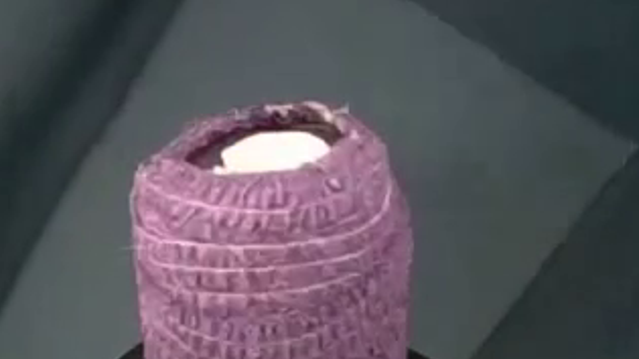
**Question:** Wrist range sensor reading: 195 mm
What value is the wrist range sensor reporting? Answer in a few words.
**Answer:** 195 mm

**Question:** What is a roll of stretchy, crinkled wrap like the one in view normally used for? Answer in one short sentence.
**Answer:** It is normally wrapped around a part of the body to support it or hold a dressing in place.

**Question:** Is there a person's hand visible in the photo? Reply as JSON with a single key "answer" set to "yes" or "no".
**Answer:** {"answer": "no"}

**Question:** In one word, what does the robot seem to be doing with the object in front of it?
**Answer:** Holding

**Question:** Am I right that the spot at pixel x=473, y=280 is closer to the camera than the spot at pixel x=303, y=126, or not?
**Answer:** no

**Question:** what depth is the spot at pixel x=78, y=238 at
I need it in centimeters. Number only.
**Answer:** 30.8

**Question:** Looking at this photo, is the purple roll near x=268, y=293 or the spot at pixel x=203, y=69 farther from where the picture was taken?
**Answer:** spot at pixel x=203, y=69

